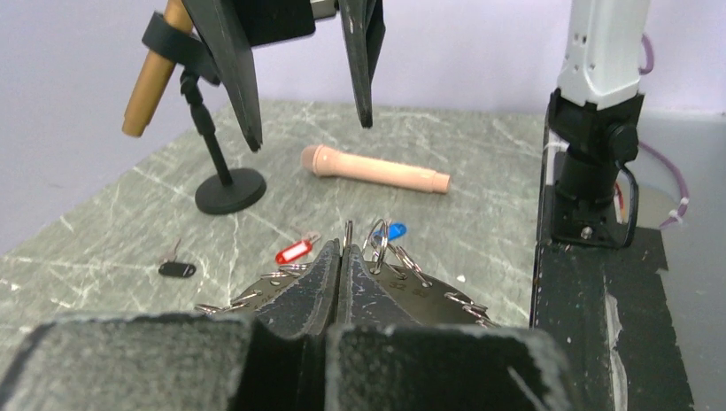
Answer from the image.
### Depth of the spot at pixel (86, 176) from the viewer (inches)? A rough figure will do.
26 in

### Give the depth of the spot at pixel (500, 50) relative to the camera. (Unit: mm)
700 mm

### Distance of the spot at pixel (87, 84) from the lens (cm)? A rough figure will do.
62 cm

